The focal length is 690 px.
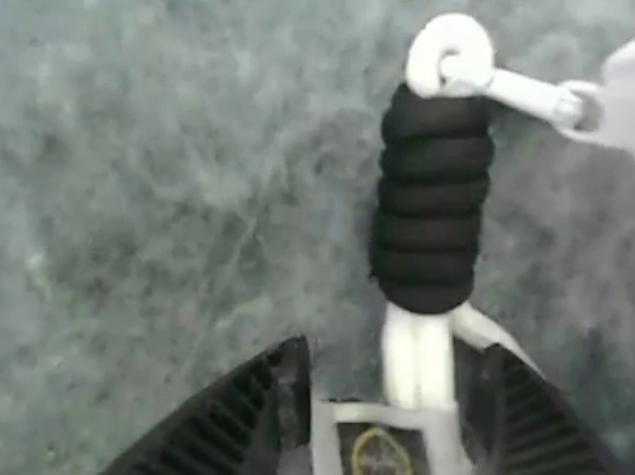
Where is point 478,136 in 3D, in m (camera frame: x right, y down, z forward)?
(0.024, -0.015, 0.101)

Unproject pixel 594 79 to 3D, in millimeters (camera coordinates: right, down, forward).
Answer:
(43, -25, 107)

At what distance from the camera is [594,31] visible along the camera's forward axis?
0.347 ft

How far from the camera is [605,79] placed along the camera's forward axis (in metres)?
0.105

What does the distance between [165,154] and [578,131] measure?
6.4cm

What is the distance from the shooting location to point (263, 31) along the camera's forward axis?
106 millimetres

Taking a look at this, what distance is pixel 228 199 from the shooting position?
11.2 cm

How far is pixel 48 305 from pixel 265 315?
0.035 meters

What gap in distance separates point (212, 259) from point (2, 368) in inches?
1.56

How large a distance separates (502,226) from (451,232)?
14 millimetres

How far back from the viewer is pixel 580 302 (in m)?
0.114

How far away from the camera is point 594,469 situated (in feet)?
0.297

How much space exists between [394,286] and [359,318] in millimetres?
11

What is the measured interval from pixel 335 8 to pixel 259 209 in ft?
0.109

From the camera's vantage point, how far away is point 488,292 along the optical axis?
4.50 inches

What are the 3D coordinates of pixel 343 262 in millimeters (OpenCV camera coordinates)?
(4, 4, 114)

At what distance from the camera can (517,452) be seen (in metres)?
0.094

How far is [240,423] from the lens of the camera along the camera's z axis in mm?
104
